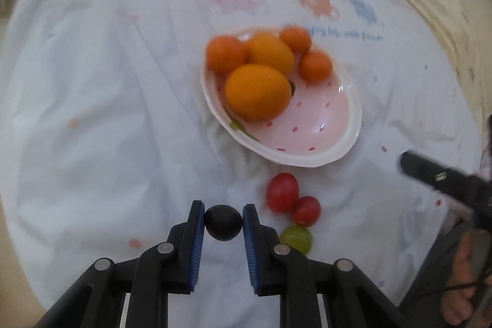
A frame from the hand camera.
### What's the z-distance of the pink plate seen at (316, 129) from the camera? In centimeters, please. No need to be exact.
About 23 cm from the camera.

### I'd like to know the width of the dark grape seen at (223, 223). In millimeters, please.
Around 24 mm across.

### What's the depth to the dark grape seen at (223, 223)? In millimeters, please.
I'd estimate 115 mm.

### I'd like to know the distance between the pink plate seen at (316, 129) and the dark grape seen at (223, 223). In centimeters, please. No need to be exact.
roughly 18 cm

